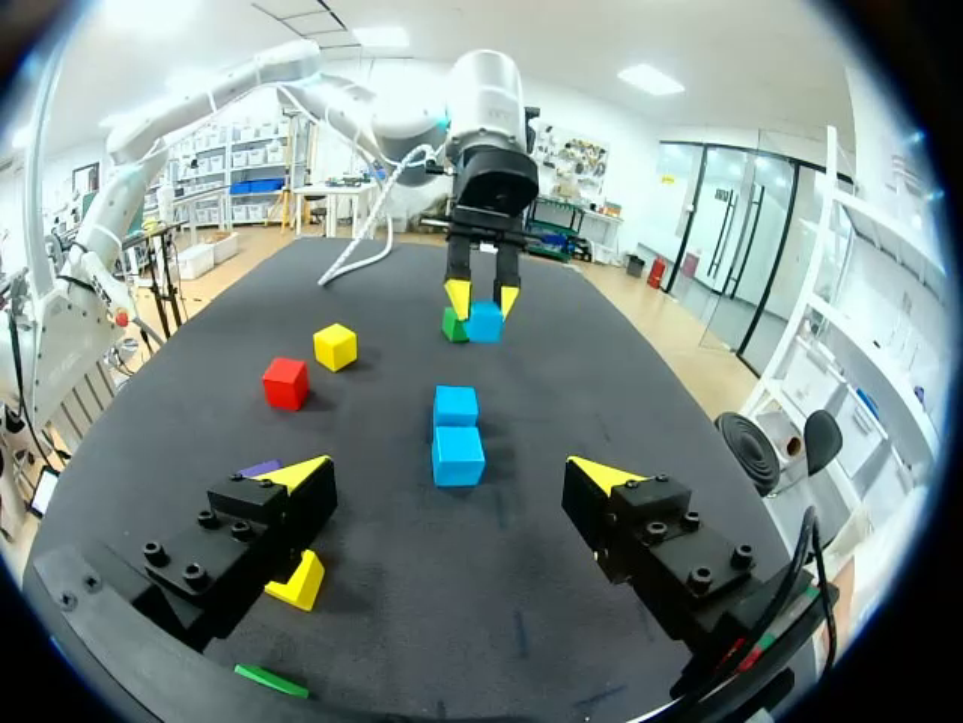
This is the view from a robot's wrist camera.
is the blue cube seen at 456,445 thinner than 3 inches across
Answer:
Yes
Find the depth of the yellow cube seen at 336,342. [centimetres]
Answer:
Maybe 27.4 centimetres.
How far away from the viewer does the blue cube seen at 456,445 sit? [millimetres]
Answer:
The depth is 200 millimetres.
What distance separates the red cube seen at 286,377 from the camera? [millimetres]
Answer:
I'd estimate 223 millimetres.
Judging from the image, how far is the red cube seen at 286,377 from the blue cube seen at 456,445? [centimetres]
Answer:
It comes to 14.2 centimetres.
